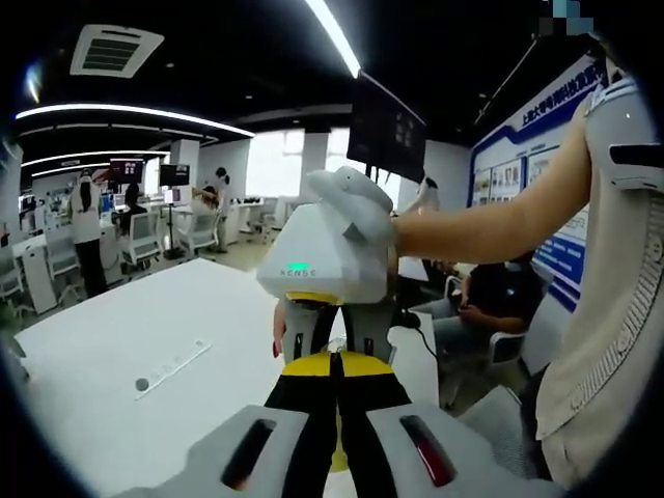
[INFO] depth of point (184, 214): 10 ft.
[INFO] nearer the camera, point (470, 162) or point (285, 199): Point (470, 162).
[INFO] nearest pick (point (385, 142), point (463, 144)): Point (385, 142).
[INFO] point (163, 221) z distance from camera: 11 ft.
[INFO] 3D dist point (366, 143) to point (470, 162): 14 ft.
